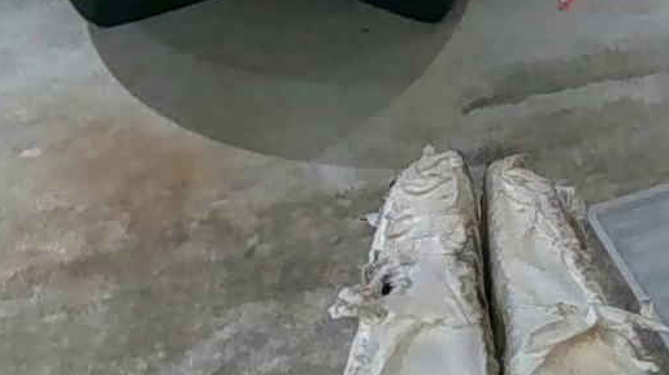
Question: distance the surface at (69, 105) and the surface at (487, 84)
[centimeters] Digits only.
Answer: 57.8

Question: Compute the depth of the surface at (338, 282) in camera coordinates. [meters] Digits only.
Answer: 0.913

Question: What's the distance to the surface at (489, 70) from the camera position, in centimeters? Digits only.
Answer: 112.0

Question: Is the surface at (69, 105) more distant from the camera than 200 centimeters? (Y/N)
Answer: N.

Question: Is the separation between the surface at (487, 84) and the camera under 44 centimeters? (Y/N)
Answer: N.

